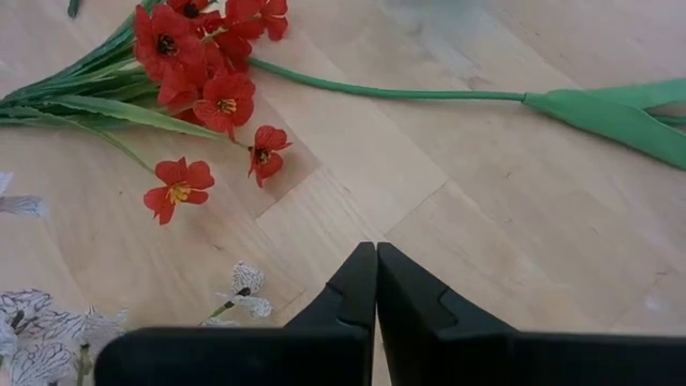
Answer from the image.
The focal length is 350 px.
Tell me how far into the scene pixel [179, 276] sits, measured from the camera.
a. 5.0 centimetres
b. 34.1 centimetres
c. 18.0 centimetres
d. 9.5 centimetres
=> c
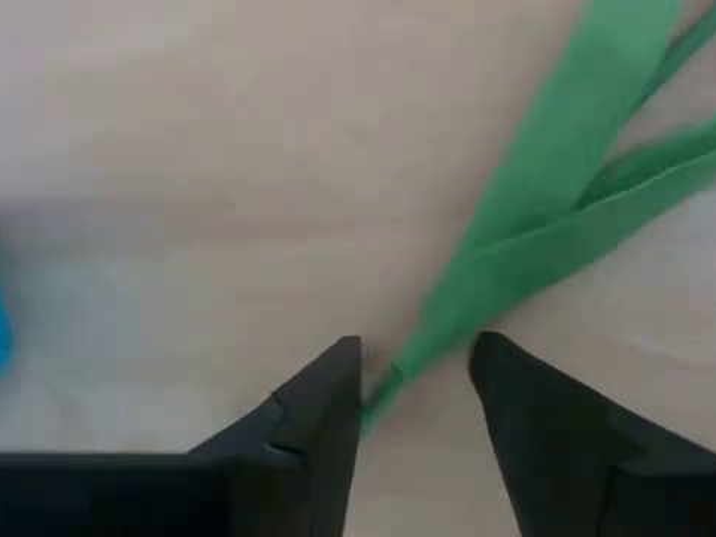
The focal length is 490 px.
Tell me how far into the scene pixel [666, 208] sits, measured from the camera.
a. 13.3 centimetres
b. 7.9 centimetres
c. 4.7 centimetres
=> b
